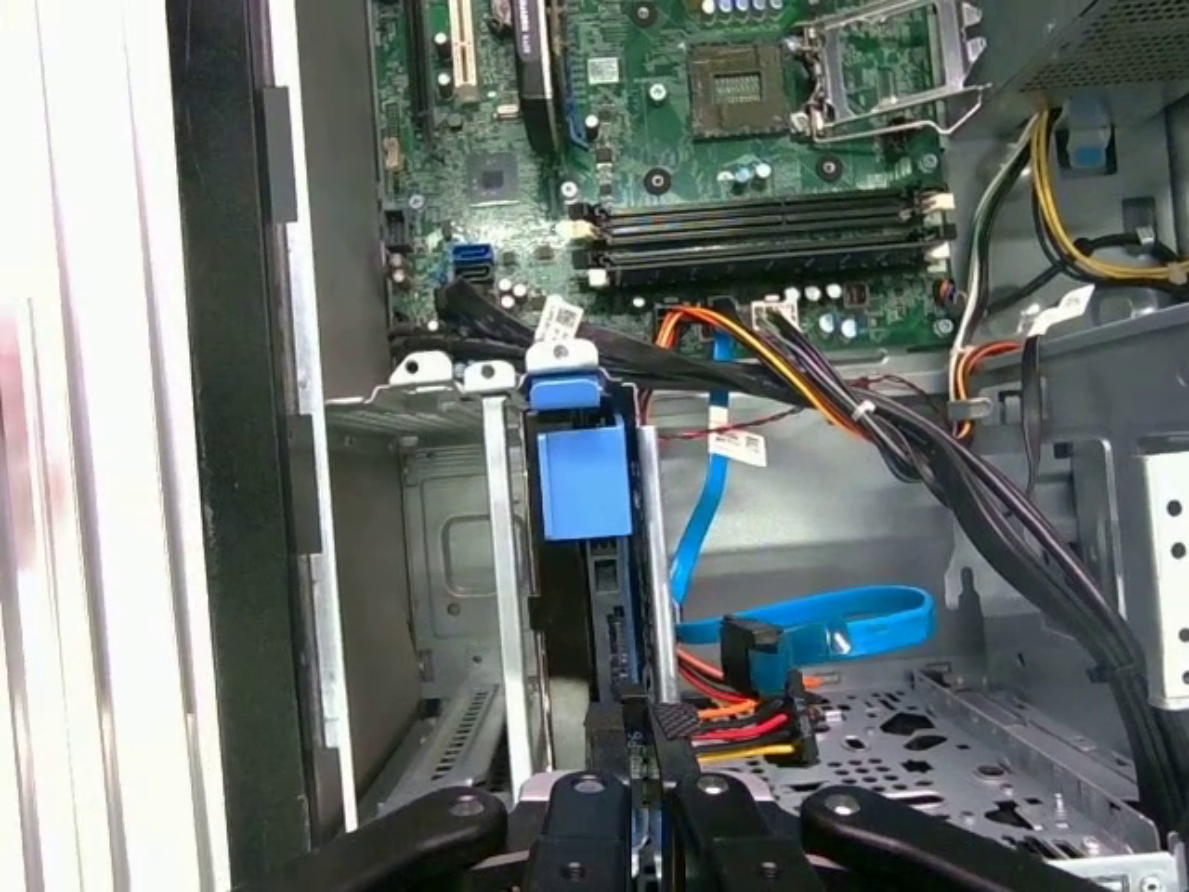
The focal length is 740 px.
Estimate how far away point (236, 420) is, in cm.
16.3
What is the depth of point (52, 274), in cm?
34.2
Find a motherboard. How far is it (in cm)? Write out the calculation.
Location: (625, 158)
Edges: (383, 175), (942, 175)
Span in pixels = 942 - 383 = 559 px
Real span: about 24.5 cm
Distance = focal length * real span / span in pixels = 740 * 24.5 / 559 = 32.4 cm
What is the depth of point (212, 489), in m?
0.162
